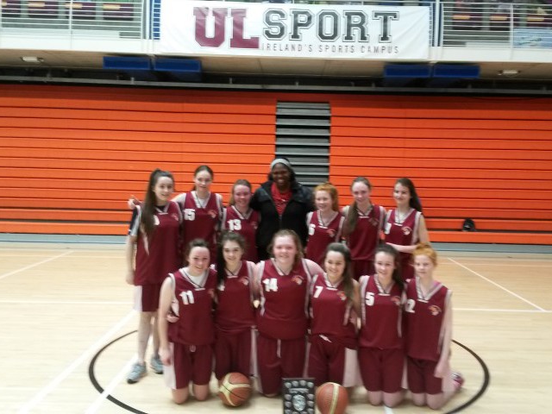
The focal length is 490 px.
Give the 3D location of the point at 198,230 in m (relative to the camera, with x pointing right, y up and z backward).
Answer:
(-0.65, -0.20, -4.20)

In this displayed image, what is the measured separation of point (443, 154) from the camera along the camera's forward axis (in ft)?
36.5

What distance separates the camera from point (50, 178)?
450 inches

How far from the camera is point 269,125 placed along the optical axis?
11328 millimetres

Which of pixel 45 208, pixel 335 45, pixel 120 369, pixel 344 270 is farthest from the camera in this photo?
pixel 45 208

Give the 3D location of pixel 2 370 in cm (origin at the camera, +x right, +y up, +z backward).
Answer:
(-212, -127, -394)

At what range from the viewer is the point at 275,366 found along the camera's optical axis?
341cm

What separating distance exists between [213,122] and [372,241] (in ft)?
25.7

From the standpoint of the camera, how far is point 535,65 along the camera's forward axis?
32.0ft

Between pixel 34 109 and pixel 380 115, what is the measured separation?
25.8 feet

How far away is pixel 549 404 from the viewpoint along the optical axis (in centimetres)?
333

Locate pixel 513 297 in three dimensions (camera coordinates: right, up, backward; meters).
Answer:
(3.24, -1.23, -6.49)

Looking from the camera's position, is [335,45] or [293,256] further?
[335,45]

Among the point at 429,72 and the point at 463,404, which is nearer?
the point at 463,404

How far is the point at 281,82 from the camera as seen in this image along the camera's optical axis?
1157cm

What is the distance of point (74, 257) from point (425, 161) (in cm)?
765

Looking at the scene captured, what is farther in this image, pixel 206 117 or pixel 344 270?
pixel 206 117

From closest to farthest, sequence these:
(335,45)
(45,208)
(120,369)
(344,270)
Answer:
(344,270)
(120,369)
(335,45)
(45,208)

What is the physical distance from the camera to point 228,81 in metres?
11.6

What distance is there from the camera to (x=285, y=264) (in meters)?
3.38

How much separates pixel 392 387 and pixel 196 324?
4.60 ft

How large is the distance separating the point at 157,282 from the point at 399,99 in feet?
29.3

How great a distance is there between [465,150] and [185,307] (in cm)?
942
